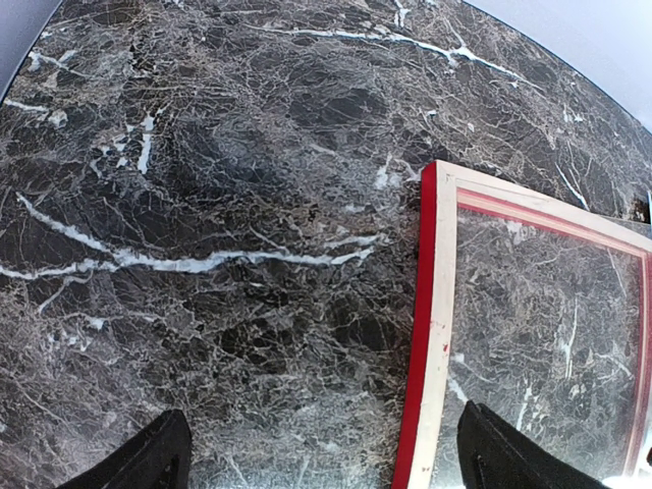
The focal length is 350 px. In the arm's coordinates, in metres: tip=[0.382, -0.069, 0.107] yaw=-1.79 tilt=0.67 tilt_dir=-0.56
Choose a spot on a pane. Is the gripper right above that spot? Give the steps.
Pane: pixel (544, 348)
Going straight down, the gripper lands at: (280, 380)
Gap right in the picture ≈ 0.205 m
Gap up in the picture ≈ 0.000 m
Picture right, in the arm's axes = (cos(yaw), sin(yaw)) = (cos(-1.79), sin(-1.79)) = (-0.217, -0.976)
Picture up, in the arm's axes = (-sin(yaw), cos(yaw)) = (0.976, -0.217)
Move = gap right * picture right + gap up * picture up = 0.205 * (-0.217, -0.976) + 0.000 * (0.976, -0.217) = (-0.044, -0.200) m
Target = tip + move = (0.382, -0.069) + (-0.044, -0.200) = (0.338, -0.269) m
Distance to move = sqrt((-0.044)^2 + (-0.200)^2) = 0.205 m
Lined up (within 0.02 m)? 0.205 >= 0.02, so no
